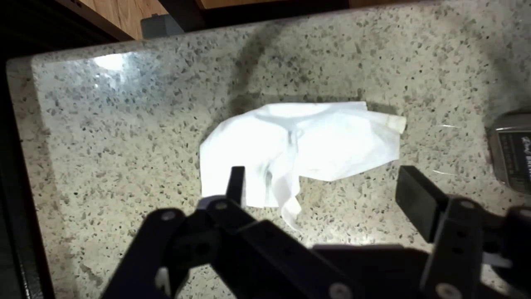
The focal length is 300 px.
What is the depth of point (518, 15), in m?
0.23
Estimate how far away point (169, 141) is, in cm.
23.5
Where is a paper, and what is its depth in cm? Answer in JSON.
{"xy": [321, 141], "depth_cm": 22.7}
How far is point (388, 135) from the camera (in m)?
0.23
